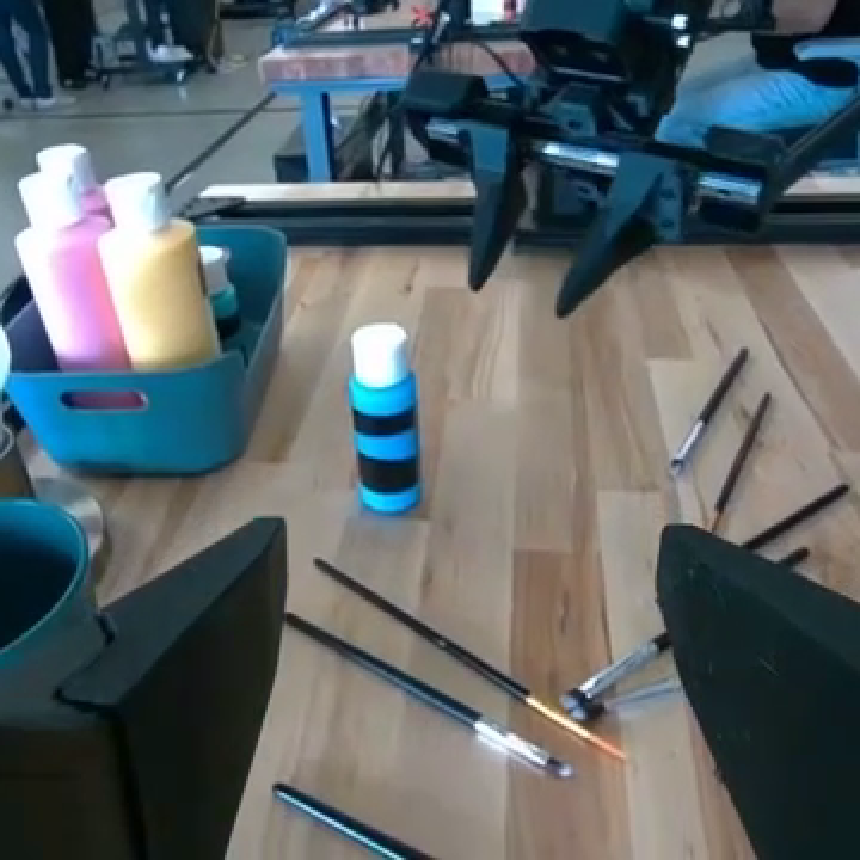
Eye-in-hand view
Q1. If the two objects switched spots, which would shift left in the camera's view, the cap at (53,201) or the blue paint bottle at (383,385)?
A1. The blue paint bottle

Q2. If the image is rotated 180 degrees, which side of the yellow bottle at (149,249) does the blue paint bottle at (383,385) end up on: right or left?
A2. Left

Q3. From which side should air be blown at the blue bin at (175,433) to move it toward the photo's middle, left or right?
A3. Left

